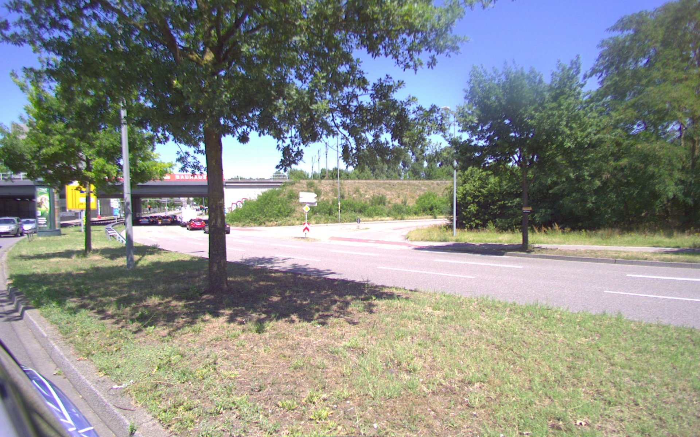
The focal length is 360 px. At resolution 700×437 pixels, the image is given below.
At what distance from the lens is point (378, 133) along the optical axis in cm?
564

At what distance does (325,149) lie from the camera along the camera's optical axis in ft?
235

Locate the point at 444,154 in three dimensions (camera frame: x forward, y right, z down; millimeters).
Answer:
(5012, 1385, -834)

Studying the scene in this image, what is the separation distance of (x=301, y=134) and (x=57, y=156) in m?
13.0

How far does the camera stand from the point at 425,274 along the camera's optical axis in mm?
10014

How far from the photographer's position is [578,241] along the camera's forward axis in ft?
60.1

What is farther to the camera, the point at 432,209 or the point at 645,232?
the point at 432,209

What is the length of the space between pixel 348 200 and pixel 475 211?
28.9 meters

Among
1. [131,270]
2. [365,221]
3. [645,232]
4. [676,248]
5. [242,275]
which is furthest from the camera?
[365,221]

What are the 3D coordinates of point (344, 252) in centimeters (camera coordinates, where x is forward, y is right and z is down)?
(1749, 0, 167)

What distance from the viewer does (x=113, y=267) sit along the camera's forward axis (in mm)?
11229

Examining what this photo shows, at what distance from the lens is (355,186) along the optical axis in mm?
61396

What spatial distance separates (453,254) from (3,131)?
1745cm

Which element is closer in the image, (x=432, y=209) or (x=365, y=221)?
(x=365, y=221)

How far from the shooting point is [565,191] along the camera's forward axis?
23914 mm

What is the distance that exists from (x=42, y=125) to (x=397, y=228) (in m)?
34.8

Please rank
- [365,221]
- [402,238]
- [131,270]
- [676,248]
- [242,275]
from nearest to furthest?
[242,275], [131,270], [676,248], [402,238], [365,221]

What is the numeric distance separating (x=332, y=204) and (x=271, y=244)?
30.9 metres

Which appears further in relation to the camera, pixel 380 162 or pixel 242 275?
pixel 242 275

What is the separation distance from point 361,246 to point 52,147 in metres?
14.9

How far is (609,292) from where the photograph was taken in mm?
7236

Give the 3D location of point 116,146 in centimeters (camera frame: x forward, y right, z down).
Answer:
(1307, -820, -247)

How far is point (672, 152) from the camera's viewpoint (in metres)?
17.0
